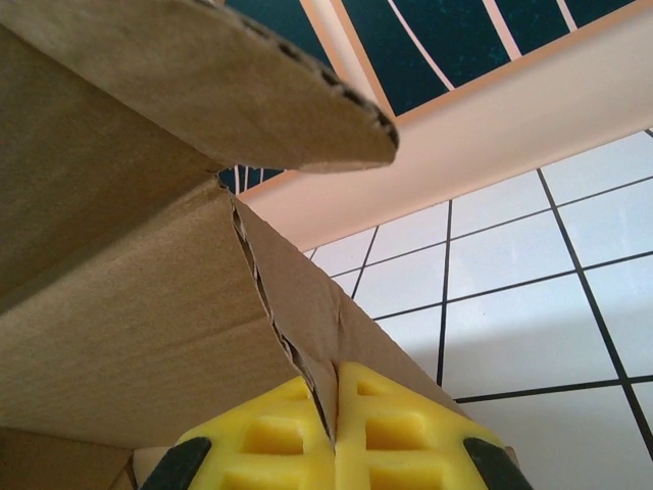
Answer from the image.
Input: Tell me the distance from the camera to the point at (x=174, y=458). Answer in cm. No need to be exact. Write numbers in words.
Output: six centimetres
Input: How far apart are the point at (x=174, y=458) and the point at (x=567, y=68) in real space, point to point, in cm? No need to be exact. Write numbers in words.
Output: fifty-one centimetres
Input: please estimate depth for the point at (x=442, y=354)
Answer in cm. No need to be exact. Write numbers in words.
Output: twenty-eight centimetres
